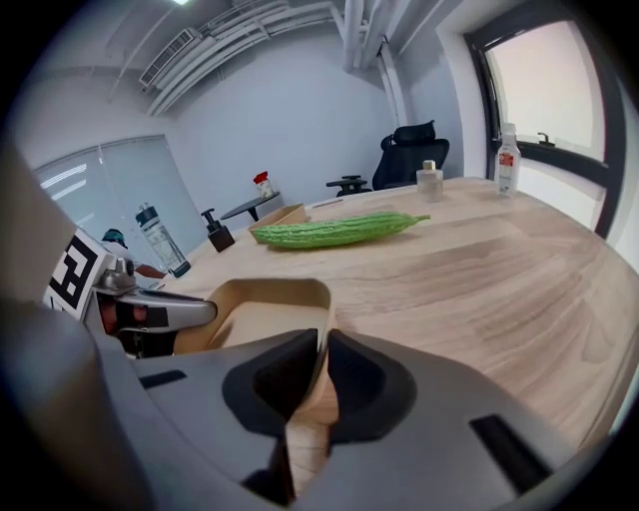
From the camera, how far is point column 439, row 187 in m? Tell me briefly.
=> Roughly 0.292 meters.
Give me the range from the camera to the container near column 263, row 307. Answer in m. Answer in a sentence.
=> Its depth is about 0.163 meters.
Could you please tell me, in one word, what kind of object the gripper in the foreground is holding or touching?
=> Tray
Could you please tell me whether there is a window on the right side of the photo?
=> Yes, there is.
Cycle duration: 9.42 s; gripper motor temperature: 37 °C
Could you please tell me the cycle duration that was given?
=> The cycle duration given was 9.42 s.
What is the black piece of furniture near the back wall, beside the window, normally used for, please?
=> Sitting on
